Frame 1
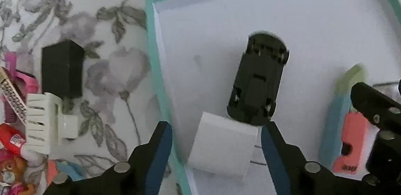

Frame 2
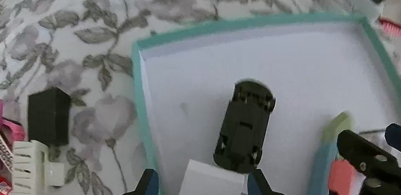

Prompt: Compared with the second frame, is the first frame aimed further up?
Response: no

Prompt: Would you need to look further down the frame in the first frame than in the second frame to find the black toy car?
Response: no

